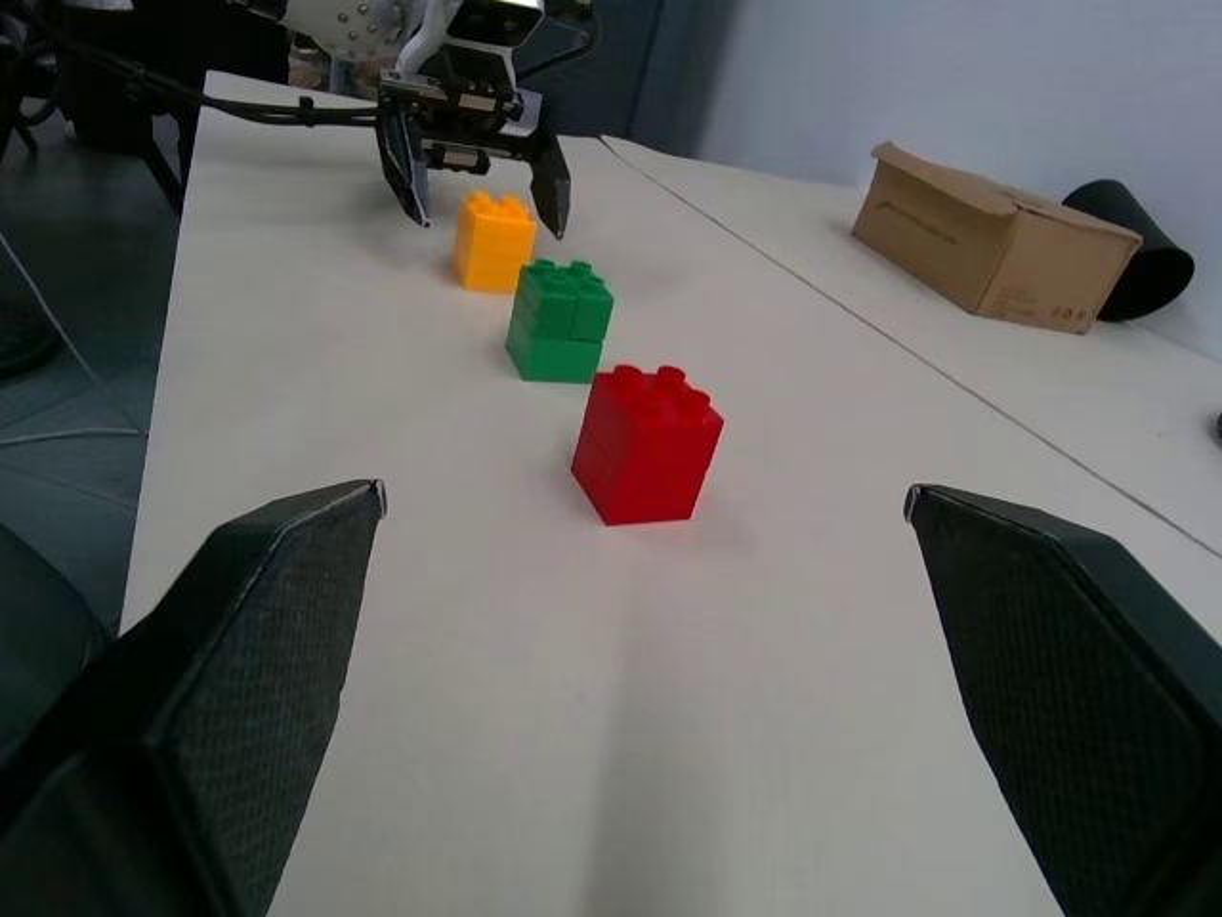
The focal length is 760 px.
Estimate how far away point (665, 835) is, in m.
0.15
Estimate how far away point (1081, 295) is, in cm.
59.6
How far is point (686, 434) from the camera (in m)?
0.22
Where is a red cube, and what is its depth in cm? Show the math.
Location: (652, 430)
Edge pixels: (628, 521), (667, 367)
Span in pixels = sqrt((667 - 628)^2 + (521 - 367)^2) = 159 px
Real span ≈ 5.0 cm
Depth = focal length * real span / span in pixels = 760 * 5.0 / 159 = 23.9 cm
